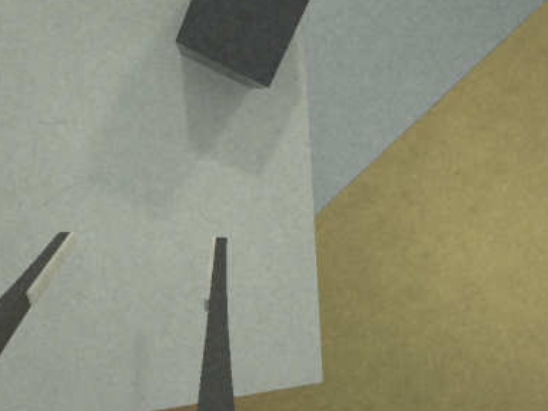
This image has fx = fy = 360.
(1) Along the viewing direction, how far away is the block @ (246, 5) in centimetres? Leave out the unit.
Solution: 14.9
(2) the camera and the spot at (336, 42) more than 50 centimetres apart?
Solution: no
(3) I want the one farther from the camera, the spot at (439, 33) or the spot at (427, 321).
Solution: spot at (427, 321)
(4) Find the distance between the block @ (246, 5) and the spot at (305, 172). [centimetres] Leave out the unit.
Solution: 10.9
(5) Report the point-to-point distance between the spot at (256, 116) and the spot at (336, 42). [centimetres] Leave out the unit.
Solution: 6.3
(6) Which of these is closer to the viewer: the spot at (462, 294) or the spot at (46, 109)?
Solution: spot at (46, 109)
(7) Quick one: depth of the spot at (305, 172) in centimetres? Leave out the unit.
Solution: 23.4
